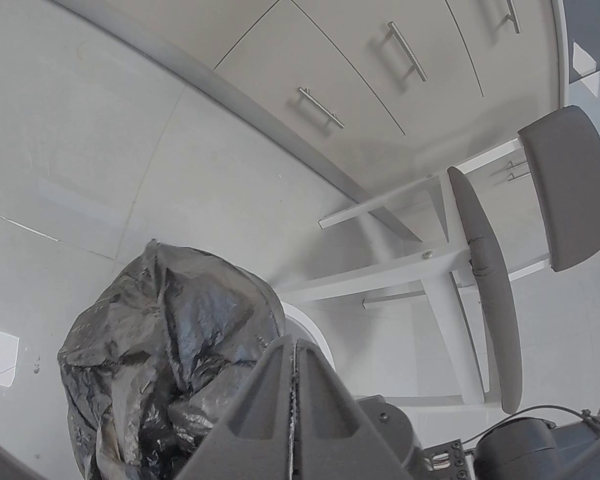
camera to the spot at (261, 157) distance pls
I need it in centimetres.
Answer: The depth is 65.6 centimetres.
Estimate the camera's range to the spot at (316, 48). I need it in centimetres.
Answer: 39.7 centimetres from the camera.
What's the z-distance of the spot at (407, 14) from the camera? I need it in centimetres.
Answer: Maybe 32.0 centimetres.
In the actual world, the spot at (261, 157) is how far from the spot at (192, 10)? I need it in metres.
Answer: Looks like 0.395 metres.
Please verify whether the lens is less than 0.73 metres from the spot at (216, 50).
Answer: Yes.
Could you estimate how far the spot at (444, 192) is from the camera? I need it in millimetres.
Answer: The spot at (444, 192) sits about 423 millimetres away.
